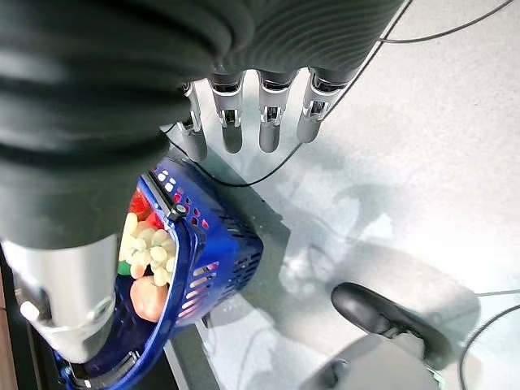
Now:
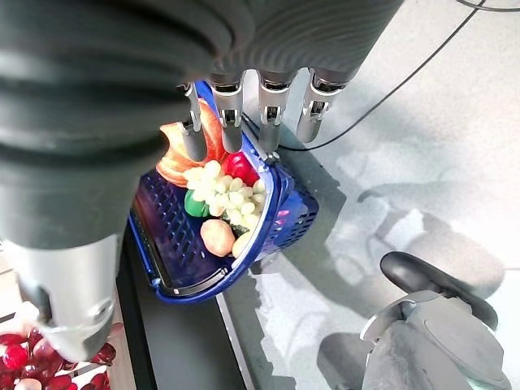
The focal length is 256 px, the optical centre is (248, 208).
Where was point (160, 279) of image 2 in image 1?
[70, 368]
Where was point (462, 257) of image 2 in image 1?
[408, 281]
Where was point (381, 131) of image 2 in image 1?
[313, 162]
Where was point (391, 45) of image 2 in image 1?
hidden
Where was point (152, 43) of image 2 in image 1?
on the gripper
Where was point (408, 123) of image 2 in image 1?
[336, 152]
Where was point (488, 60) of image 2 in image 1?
[399, 88]
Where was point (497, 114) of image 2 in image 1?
[415, 138]
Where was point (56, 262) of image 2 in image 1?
on the gripper
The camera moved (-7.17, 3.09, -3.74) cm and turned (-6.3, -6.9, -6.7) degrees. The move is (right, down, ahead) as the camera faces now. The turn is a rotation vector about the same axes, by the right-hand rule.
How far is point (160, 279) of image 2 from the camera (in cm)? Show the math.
Match in image 1: (70, 368)
Lens distortion: small
Corrected for the turn = (70, 368) rotated by (6.3, 6.9, 6.7) degrees = (107, 305)
Shift in x = 107 - 160 = -53 px
Pixels from centre = 107 - 248 = -141 px
Depth = (focal length × move right - pixels from centre × move ahead) / shift = (256 × (-7.17) - (-141) × (-3.74)) / (-53) = (-1835.52 - 527.34) / (-53) = -2362.86 / (-53) = 44.6 cm
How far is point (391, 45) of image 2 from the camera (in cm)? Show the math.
Match in image 1: hidden, so can't triangulate
Depth ≈ 63.2 cm
